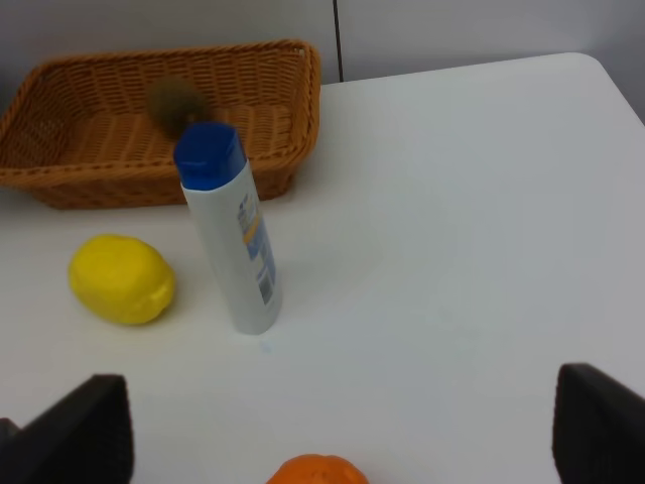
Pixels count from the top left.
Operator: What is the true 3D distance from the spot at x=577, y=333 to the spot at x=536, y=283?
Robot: Roughly 5.0 cm
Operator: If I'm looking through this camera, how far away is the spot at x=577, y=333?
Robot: Roughly 44.3 cm
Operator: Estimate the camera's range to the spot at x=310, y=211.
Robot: Roughly 54.8 cm
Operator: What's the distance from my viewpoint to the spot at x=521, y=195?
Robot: Roughly 54.2 cm
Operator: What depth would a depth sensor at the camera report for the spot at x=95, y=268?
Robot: Roughly 44.5 cm
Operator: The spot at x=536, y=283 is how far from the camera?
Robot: Roughly 47.5 cm
